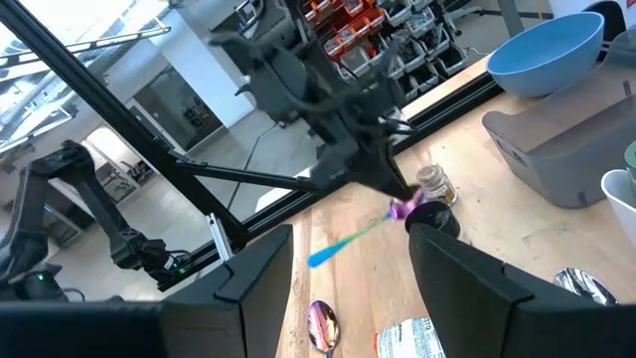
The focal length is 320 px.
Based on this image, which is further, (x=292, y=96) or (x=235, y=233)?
(x=235, y=233)

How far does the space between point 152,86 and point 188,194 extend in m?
4.90

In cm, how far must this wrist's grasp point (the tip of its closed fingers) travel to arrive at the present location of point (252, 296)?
5.2

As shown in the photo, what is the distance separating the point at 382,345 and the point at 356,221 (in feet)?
0.82

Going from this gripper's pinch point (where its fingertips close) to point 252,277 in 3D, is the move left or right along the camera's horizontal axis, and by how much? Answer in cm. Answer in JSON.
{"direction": "left", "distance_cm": 2.4}

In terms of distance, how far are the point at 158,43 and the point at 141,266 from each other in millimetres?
4849

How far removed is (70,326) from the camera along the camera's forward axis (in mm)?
35

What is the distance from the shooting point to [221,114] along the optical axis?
5.11 m

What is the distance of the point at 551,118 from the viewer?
0.41m

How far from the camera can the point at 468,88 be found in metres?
0.62

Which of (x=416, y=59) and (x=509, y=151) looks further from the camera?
(x=416, y=59)

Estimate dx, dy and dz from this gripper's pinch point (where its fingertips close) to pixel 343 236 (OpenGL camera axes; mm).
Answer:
(29, -74, -429)

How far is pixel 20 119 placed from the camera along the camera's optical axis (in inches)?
163.74

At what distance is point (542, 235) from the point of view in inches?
13.11

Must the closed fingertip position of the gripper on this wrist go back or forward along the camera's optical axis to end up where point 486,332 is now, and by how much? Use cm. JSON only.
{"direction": "back", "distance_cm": 4.3}

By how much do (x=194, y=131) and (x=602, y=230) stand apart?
5.31 metres

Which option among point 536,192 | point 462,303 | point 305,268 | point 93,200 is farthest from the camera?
point 93,200

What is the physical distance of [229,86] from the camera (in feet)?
16.46

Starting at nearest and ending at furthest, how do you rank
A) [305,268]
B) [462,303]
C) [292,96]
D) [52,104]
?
[462,303], [292,96], [305,268], [52,104]

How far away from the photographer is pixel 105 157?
467.8 centimetres

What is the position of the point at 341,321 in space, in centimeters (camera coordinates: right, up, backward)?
(2.8, -17.8, -40.4)

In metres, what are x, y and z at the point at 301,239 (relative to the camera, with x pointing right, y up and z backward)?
(-0.034, -0.110, -0.610)

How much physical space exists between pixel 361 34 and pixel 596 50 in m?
1.75

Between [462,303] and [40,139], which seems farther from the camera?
[40,139]

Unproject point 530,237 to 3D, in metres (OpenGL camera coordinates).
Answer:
(0.224, -0.060, -0.339)

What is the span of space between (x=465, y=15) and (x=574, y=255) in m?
4.12

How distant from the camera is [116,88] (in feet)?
15.29
